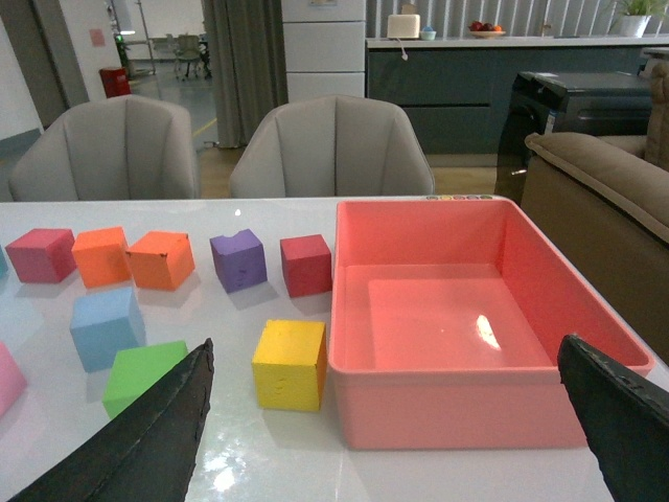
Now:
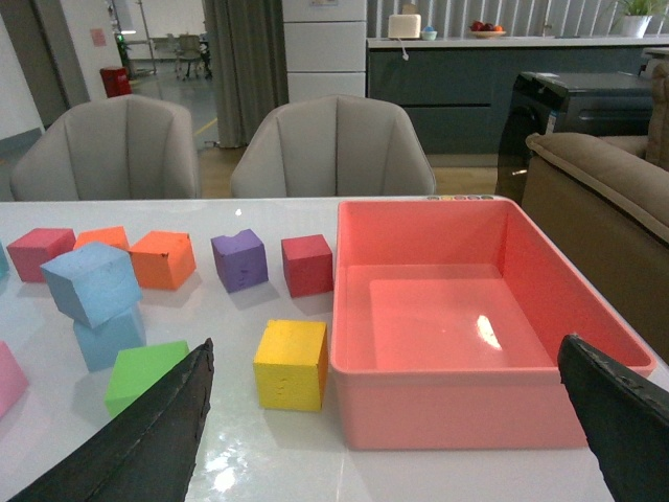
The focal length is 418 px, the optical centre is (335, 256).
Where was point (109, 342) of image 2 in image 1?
[107, 342]
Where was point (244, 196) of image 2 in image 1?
[243, 196]
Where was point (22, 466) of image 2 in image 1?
[20, 467]
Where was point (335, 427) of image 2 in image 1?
[333, 427]
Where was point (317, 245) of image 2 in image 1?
[316, 245]
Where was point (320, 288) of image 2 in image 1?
[319, 288]
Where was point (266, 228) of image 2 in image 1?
[265, 228]
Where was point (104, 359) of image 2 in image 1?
[101, 359]
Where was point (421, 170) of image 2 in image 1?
[420, 170]
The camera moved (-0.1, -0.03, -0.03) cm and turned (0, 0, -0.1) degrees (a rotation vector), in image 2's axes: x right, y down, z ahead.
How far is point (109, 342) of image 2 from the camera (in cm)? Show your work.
In image 1: (107, 342)
Lens distortion: small
Corrected for the turn = (107, 342) rotated by (0, 0, 0.1) degrees = (107, 342)
Parallax in x = 107 - 109 = -2 px, too small to triangulate
Depth: about 44.2 cm
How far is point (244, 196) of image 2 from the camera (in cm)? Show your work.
In image 1: (243, 196)
Lens distortion: small
Corrected for the turn = (243, 196) rotated by (0, 0, 0.1) degrees = (243, 196)
Parallax in x = 243 - 244 = -1 px, too small to triangulate
Depth: about 95.2 cm
